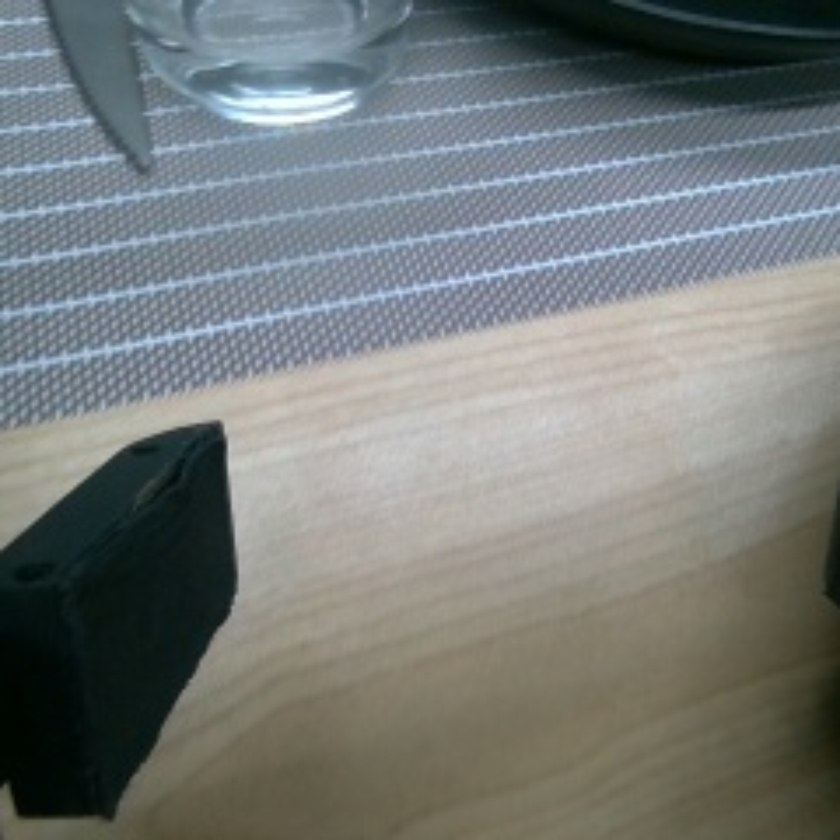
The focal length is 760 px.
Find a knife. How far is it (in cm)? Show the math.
Position in the image: (120, 113)
Edges: (82, 91), (138, 72)
Span in the image = √((138 − 82)² + (91 − 72)²) = 59 px
Actual span ≈ 1.4 cm
Distance = focal length × actual span ÷ span in the image = 760 × 1.4 ÷ 59 = 18.0 cm
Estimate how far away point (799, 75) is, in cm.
20.6
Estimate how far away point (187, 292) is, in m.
0.152
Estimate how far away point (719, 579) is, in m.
0.136
